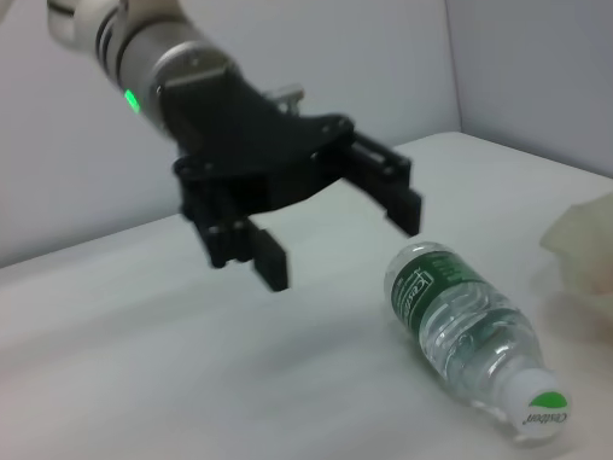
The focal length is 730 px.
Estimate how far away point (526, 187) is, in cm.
72.7
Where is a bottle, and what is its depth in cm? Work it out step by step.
Pixel: (477, 338)
Opposite edges: (437, 371), (520, 313)
Span in pixels = √((520 − 437)² + (371 − 313)²) = 101 px
Physical span ≈ 5.8 cm
Distance = focal length × physical span / span in pixels = 730 × 5.8 / 101 = 41.9 cm
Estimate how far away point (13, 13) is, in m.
0.761
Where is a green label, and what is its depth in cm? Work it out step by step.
Pixel: (433, 272)
Opposite edges: (395, 311), (462, 260)
Span in pixels = √((462 − 395)² + (311 − 260)²) = 84 px
Physical span ≈ 5.5 cm
Distance = focal length × physical span / span in pixels = 730 × 5.5 / 84 = 47.8 cm
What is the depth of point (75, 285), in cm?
72.4
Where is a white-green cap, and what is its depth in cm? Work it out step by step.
Pixel: (535, 402)
Opposite edges: (515, 374), (557, 433)
Span in pixels = √((557 − 515)² + (433 − 374)²) = 72 px
Physical span ≈ 3.5 cm
Distance = focal length × physical span / span in pixels = 730 × 3.5 / 72 = 35.5 cm
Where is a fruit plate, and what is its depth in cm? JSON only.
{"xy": [591, 239], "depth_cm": 50.3}
